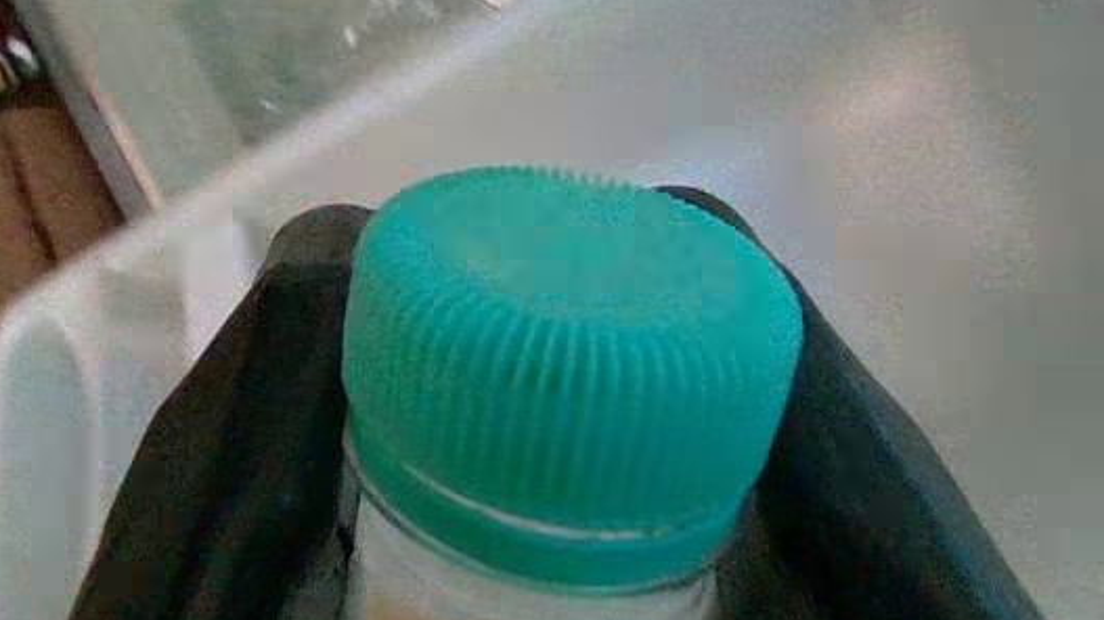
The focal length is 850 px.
**Question:** Grasp planning: width of the ribbed teal bottle cap? Reply in plain English.
**Answer:** Roughly 3.1 cm.

**Question:** How far off is the ribbed teal bottle cap from whoever took this picture? Reply in plain English.
**Answer:** 5.4 cm, roughly.

